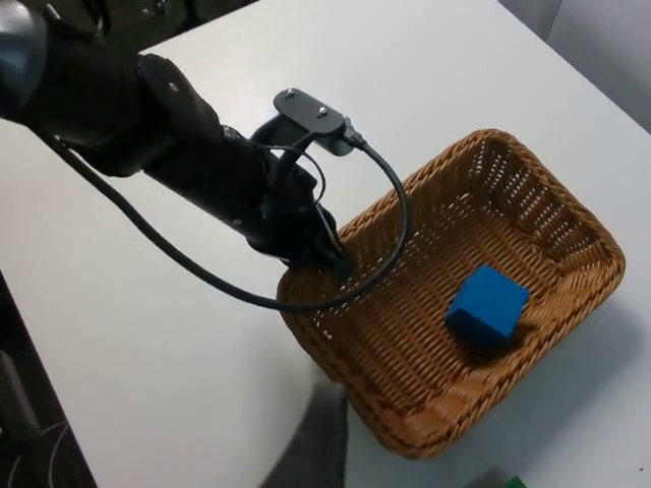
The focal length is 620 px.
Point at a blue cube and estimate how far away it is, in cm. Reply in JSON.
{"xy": [488, 305], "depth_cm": 55.2}
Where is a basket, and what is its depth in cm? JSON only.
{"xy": [570, 202], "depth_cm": 60.4}
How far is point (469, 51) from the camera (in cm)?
79.3
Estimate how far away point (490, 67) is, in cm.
78.0
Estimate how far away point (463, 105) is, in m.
0.750
